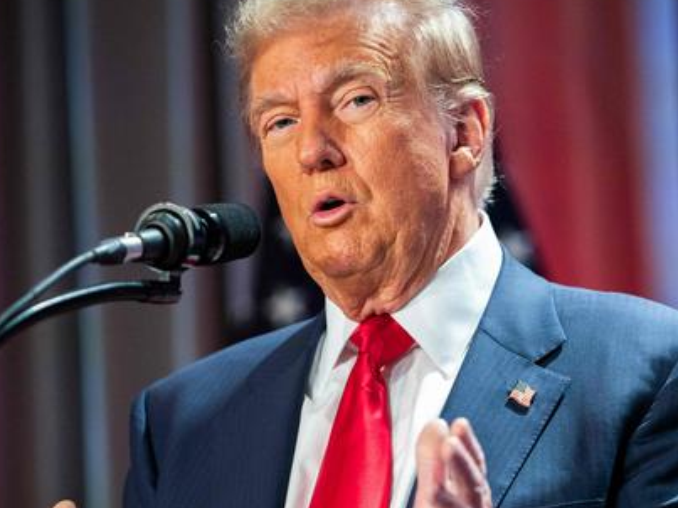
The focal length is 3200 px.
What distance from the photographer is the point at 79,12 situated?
25.8ft

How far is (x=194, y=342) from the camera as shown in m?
7.50

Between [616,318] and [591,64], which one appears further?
[591,64]

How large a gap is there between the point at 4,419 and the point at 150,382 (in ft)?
1.24

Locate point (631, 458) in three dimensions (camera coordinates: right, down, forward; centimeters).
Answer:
(41, 29, 451)

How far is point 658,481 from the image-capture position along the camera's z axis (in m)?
4.42

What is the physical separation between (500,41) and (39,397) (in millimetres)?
1398

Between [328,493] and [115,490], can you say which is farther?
[115,490]

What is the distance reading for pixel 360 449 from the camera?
4746 millimetres

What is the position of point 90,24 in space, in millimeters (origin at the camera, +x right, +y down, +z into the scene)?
(-607, -560, 7814)

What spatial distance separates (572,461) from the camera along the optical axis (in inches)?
177

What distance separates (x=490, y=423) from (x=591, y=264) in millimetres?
2534

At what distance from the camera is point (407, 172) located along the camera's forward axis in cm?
502

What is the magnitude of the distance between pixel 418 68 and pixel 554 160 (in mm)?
2081

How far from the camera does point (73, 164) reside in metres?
7.84

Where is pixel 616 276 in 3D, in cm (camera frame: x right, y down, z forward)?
(62, 5, 710)

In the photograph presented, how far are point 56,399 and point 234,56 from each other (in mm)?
2255

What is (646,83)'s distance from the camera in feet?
23.2

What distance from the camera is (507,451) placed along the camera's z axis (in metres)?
4.55

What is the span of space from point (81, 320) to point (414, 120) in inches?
107
